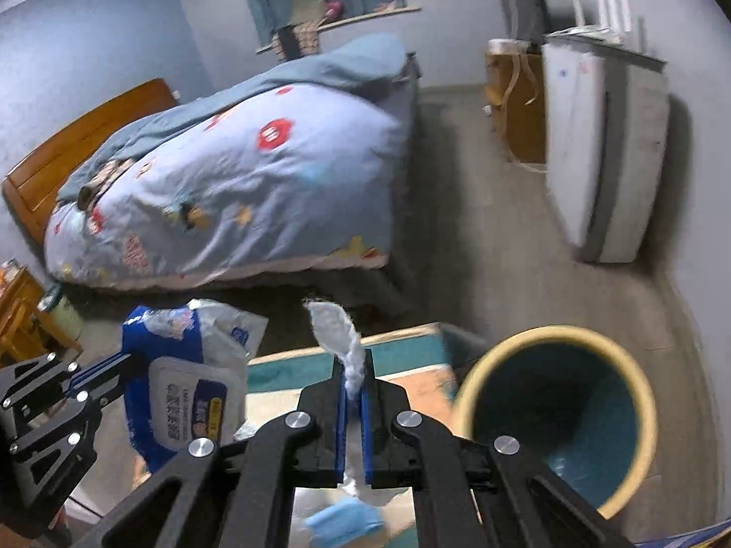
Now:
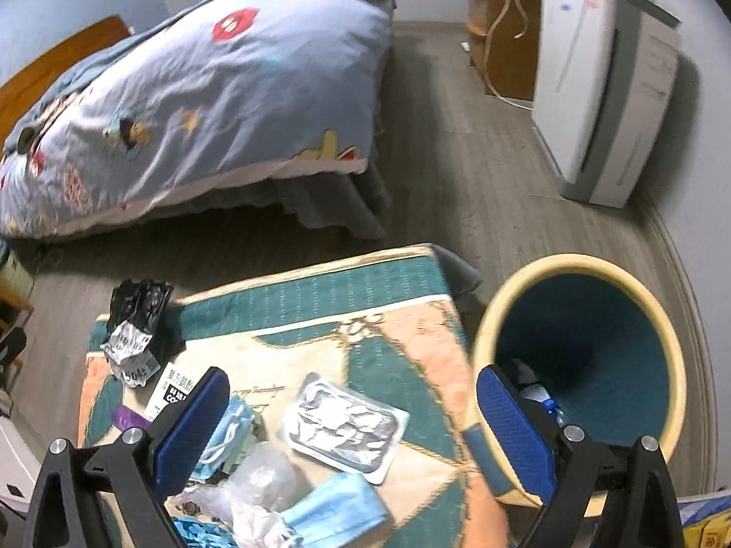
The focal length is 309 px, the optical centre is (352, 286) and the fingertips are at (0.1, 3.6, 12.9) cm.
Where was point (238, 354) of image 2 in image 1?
[285, 406]
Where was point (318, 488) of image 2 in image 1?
[336, 505]
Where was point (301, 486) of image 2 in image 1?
[324, 503]
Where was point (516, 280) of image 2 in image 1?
[496, 351]
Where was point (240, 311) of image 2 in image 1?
[287, 373]
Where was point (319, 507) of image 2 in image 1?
[333, 515]
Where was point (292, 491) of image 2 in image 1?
[317, 505]
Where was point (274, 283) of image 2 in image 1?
[313, 354]
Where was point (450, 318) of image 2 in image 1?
[444, 383]
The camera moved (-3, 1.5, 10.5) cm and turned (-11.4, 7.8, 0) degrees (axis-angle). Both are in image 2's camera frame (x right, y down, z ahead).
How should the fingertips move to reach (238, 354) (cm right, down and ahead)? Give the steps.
Same point in image 1: (285, 406)
Lens distortion: too large to triangulate
Depth by eye ≈ 30.8 cm
Right of the camera ≈ -12.2 cm
Down from the camera ≈ 7.2 cm
From the fingertips = (right, down, depth) − fingertips = (-12.2, 7.2, 30.8) − (0.1, 3.6, 12.9) = (-12.3, 3.6, 17.9) cm
If I closed now, would that point be between the fingertips? no
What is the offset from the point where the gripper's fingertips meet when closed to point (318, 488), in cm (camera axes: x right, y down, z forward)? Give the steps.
Same point in image 1: (336, 505)
Lens distortion: too large to triangulate
Depth by eye ≈ 22.6 cm
Right of the camera ≈ -3.0 cm
Down from the camera ≈ 17.5 cm
From the fingertips = (right, down, depth) − fingertips = (-3.0, 17.5, 22.6) − (0.1, 3.6, 12.9) = (-3.1, 13.9, 9.7) cm
If I closed now, would that point be between the fingertips? no
